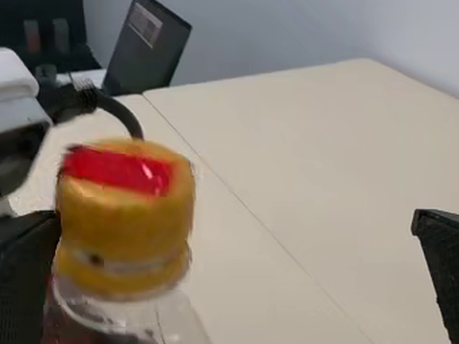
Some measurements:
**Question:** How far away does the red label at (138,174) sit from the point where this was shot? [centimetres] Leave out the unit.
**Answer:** 11.0

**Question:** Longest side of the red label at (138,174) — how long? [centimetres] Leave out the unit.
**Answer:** 2.3

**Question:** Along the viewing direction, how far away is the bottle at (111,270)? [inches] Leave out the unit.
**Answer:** 4.4

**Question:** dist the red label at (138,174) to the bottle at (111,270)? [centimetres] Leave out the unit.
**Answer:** 2.1

